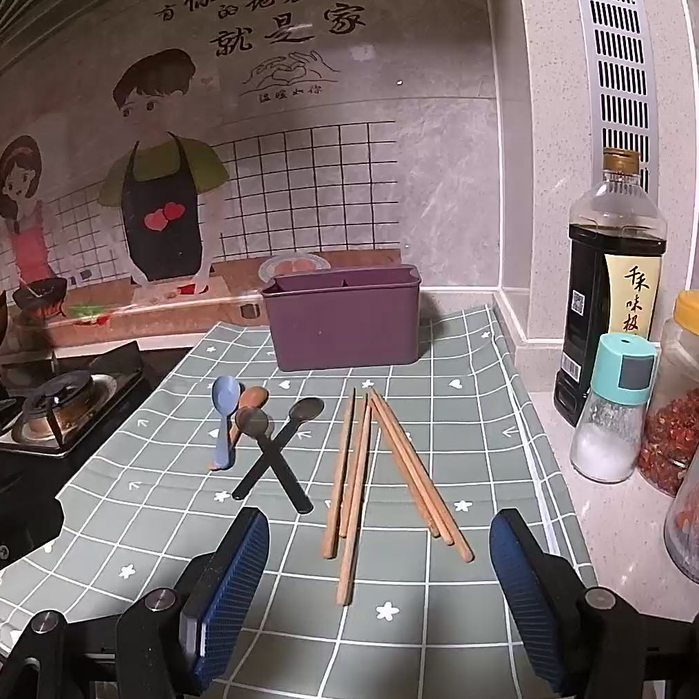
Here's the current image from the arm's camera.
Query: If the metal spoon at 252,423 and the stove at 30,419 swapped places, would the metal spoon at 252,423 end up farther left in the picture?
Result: yes
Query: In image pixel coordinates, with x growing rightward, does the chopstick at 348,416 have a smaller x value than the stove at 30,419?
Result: no
